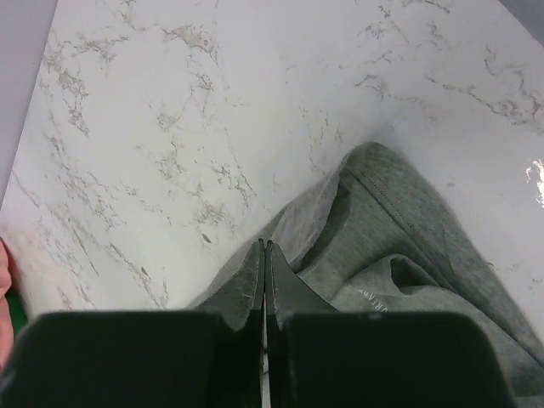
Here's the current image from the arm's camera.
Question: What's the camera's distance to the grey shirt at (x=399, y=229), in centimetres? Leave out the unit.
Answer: 21.8

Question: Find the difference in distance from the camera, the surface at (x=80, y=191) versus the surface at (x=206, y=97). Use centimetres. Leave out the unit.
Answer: 16.6

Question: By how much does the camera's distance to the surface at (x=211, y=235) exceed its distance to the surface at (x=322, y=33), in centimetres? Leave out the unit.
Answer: 10.2

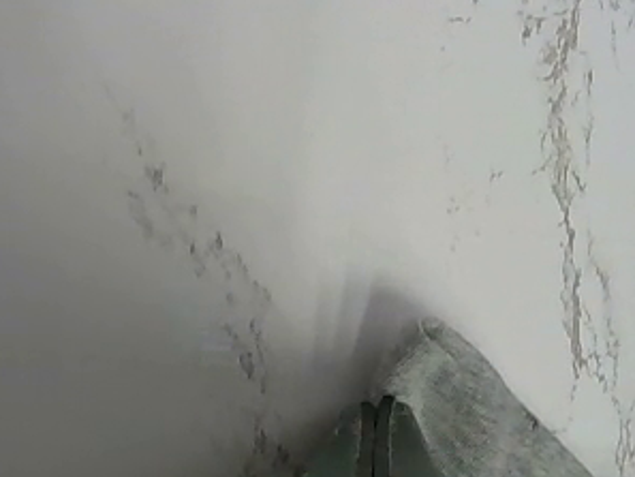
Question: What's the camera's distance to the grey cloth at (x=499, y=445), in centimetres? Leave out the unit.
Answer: 17.5

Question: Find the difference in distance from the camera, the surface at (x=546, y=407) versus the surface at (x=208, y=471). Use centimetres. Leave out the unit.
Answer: 6.6

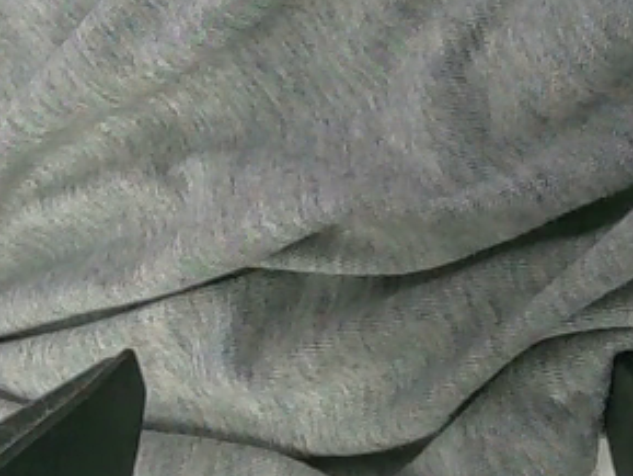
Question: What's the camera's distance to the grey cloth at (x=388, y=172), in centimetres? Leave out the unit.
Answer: 14.7

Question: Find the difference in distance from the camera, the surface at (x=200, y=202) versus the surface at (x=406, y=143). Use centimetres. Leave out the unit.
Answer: 2.2

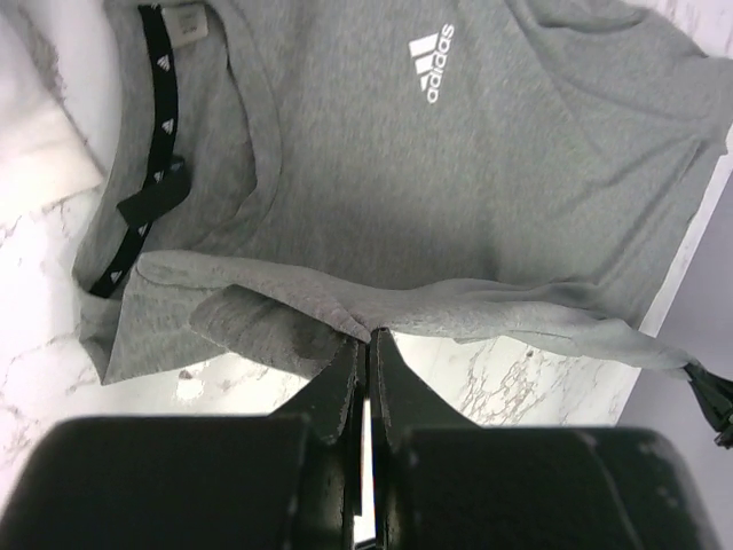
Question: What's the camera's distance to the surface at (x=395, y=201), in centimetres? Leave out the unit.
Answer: 34.9

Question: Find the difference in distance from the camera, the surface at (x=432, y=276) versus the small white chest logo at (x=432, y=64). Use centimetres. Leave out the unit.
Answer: 7.5

